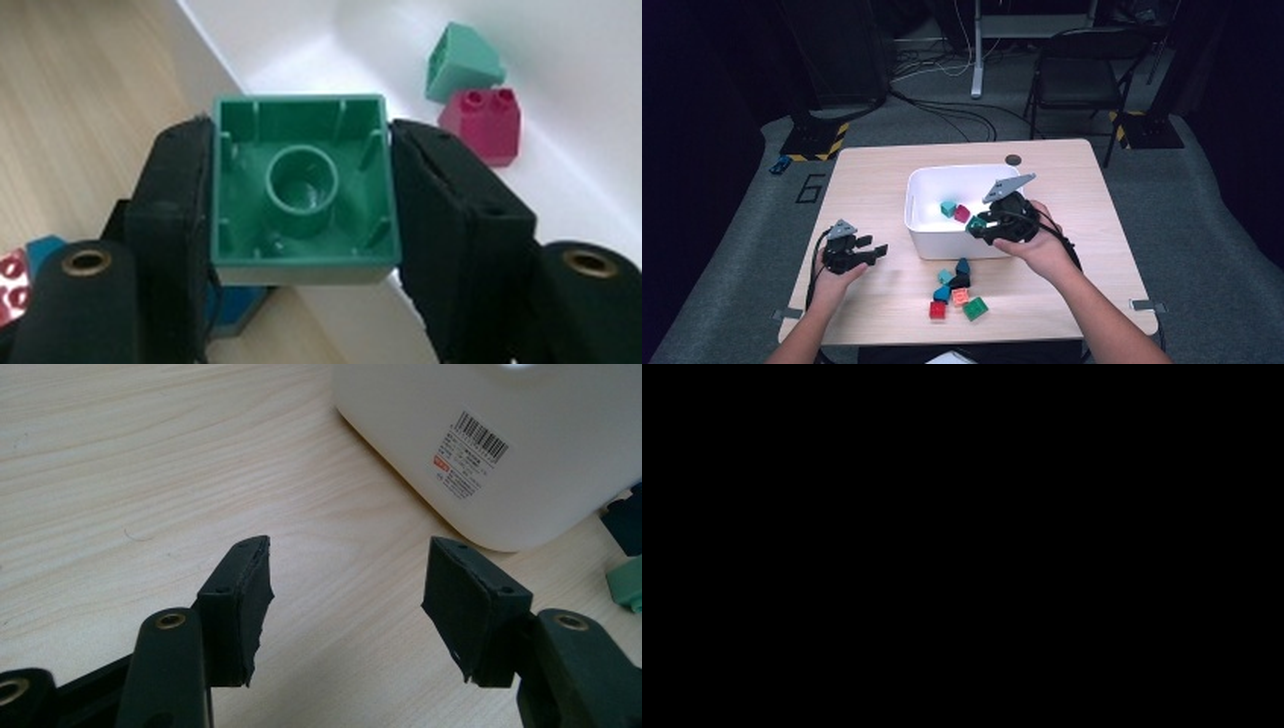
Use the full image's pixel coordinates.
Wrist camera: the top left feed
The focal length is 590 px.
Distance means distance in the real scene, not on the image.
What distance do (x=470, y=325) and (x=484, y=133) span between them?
235 mm

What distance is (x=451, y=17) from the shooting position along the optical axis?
0.34 m

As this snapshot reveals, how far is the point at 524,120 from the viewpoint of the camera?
335mm

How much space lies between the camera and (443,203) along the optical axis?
8.2 centimetres

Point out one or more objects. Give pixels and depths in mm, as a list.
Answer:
- teal block (460, 60): 311 mm
- studded magenta block (484, 128): 302 mm
- green plastic block (300, 190): 110 mm

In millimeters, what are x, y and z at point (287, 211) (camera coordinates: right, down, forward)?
(-6, 5, 94)

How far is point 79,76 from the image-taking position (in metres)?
0.33

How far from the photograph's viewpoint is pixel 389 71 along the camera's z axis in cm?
34.6

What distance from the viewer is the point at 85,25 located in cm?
34.9

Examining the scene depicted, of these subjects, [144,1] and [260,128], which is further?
[144,1]

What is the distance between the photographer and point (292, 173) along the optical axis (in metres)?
0.10

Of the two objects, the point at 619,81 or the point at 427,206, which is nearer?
the point at 427,206

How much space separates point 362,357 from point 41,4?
292mm

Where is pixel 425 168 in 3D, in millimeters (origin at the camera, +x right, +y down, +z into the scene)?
(15, -2, 88)

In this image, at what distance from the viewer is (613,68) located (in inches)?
11.22

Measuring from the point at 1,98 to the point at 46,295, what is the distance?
1.020ft

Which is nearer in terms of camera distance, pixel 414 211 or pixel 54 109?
pixel 414 211

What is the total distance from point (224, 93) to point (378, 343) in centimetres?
9.7
